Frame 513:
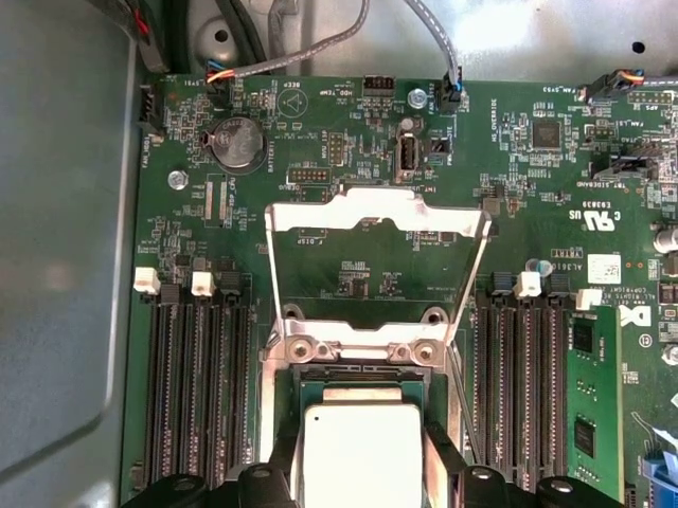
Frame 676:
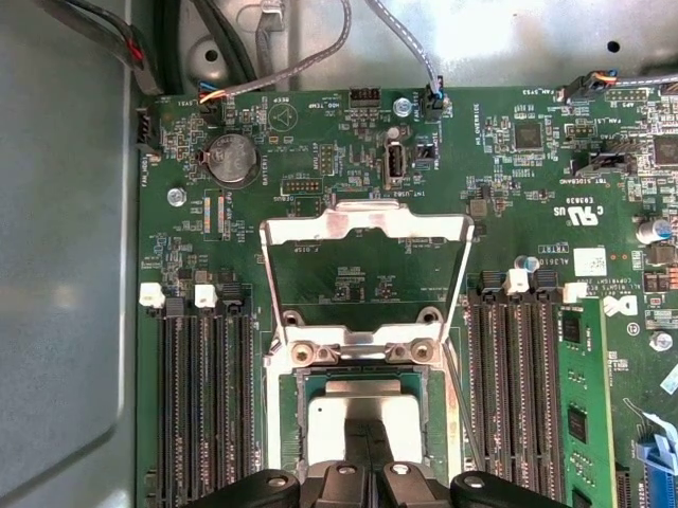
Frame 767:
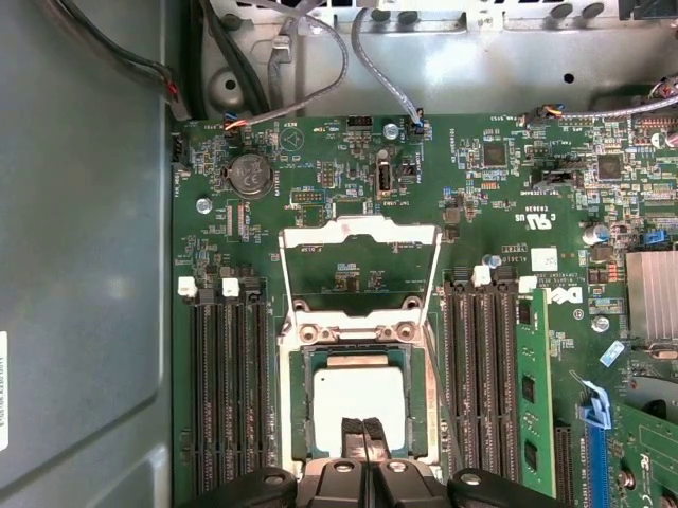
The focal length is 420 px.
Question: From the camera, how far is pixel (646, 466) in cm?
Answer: 16.7 cm

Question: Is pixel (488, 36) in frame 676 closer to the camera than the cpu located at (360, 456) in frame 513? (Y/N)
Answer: N

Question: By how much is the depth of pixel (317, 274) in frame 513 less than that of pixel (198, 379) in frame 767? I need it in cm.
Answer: 3.6 cm

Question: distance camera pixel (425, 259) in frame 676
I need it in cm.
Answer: 17.0 cm

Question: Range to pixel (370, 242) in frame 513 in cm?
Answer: 16.4 cm

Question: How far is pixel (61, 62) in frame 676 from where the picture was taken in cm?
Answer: 13.1 cm

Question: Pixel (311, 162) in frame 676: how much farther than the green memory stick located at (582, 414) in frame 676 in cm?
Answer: 2.8 cm

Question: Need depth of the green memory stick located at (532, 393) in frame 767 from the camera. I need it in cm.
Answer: 18.3 cm

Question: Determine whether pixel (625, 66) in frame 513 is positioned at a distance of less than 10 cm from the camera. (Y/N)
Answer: N

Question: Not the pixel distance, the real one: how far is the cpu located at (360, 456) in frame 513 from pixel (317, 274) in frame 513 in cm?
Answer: 6.7 cm

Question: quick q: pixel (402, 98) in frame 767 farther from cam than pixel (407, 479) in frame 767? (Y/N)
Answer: Y

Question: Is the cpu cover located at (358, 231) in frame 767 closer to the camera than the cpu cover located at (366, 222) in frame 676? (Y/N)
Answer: N

